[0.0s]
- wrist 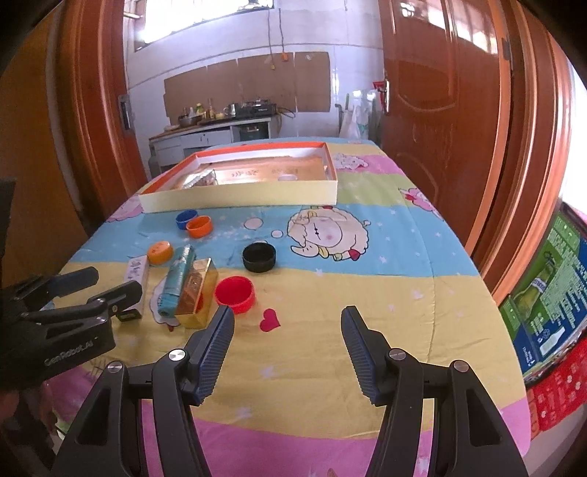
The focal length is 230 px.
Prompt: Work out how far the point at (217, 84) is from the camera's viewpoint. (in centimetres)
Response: 175.1 cm

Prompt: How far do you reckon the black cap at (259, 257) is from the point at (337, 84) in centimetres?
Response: 226.0 cm

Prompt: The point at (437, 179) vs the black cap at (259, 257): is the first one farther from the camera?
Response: Yes

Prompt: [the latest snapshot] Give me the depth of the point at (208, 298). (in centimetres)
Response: 16.6 cm

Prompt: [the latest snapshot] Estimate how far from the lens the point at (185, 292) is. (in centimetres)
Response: 15.5 cm

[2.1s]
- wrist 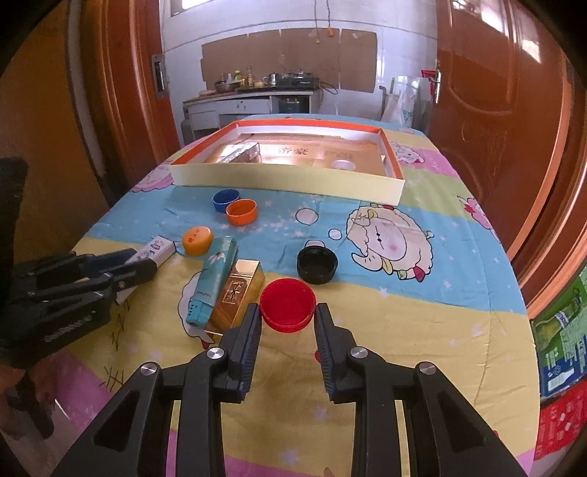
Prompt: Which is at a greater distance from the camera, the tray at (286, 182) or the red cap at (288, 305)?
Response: The tray

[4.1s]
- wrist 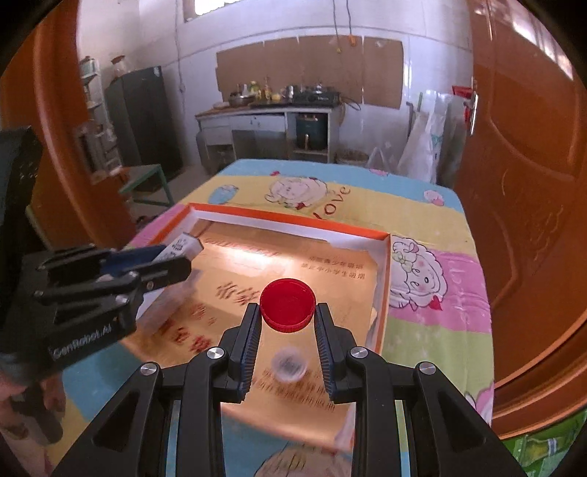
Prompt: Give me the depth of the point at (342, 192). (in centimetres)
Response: 38.0 cm

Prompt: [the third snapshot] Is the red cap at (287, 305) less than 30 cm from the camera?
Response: Yes

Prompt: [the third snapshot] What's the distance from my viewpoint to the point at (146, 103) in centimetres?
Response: 169.9 cm

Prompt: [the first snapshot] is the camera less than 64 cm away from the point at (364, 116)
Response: No

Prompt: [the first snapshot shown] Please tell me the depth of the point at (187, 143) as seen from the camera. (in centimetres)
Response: 169.6 cm

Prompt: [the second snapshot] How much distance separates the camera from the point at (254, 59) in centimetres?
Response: 161.4 cm

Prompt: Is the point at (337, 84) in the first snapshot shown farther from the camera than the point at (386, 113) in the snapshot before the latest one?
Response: Yes

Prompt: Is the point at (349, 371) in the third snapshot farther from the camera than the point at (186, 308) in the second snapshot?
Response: No

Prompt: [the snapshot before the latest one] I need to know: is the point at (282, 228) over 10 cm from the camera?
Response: Yes

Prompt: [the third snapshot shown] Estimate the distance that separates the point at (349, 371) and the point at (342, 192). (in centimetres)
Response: 34.9 cm

